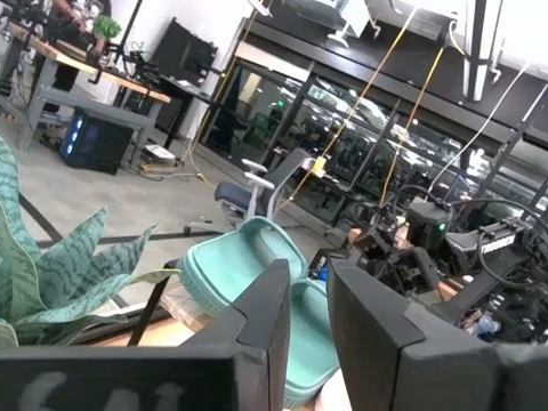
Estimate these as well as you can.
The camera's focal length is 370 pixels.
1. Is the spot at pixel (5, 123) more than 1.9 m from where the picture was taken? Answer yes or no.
Yes.
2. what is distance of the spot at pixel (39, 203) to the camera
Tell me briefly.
It's about 2.43 m away.
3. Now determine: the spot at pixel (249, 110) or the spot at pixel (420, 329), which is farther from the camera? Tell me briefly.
The spot at pixel (249, 110) is the farther one.
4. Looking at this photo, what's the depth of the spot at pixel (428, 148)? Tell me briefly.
Its depth is about 4.73 m.
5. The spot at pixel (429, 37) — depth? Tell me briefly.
I'd say 4.55 m.
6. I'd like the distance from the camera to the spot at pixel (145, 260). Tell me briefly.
Roughly 2.41 m from the viewpoint.
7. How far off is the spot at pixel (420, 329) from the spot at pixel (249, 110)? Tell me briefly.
They're about 5.48 m apart.
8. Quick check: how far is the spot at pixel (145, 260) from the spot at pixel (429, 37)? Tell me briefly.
Roughly 4.26 m in a straight line.
